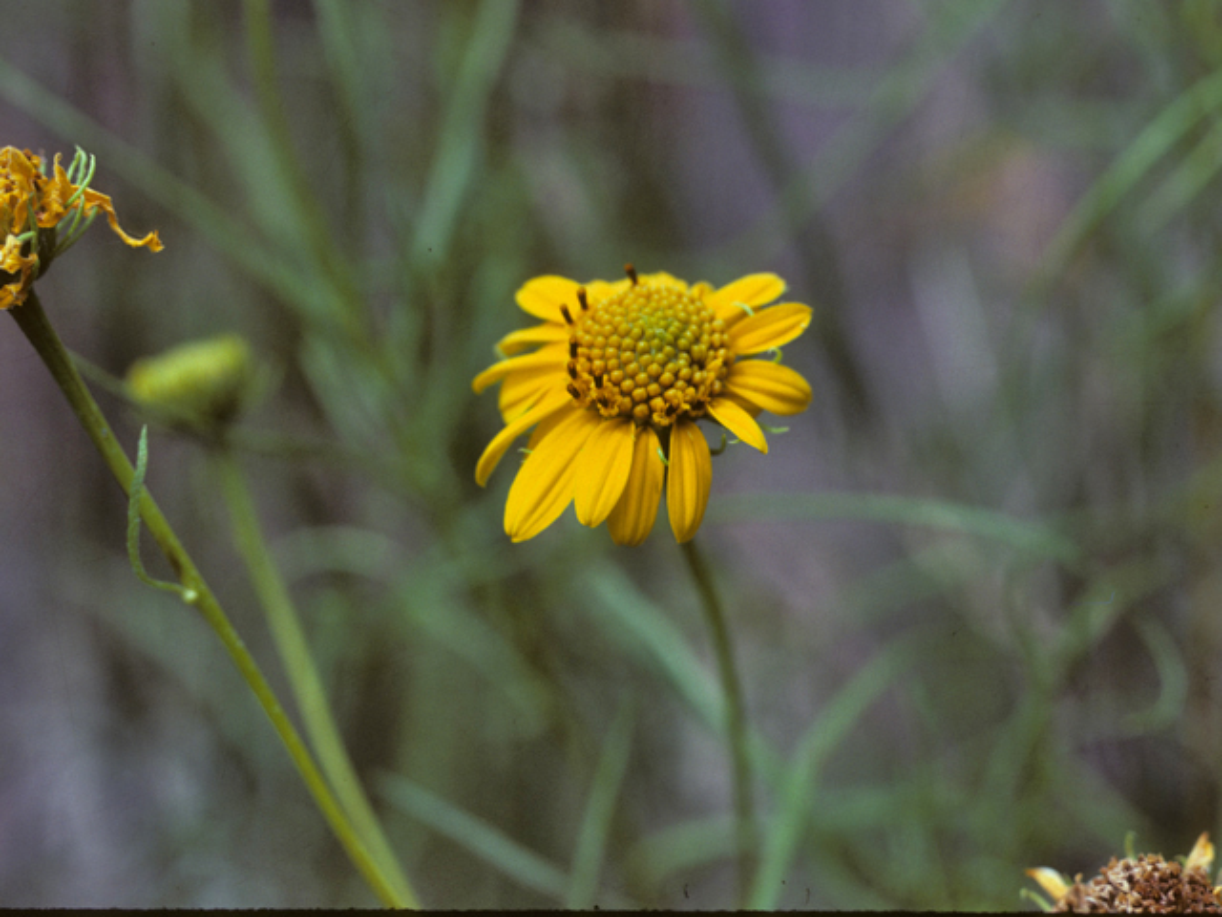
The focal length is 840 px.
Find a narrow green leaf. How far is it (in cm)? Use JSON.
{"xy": [134, 524], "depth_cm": 5.5}
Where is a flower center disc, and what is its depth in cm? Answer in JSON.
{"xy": [648, 354], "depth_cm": 6.5}
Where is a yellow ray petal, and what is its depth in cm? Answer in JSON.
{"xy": [548, 476], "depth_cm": 6.3}
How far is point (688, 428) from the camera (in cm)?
6.5
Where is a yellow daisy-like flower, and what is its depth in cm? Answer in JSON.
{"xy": [634, 396], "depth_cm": 6.5}
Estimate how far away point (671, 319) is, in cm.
6.7
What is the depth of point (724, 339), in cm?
6.8
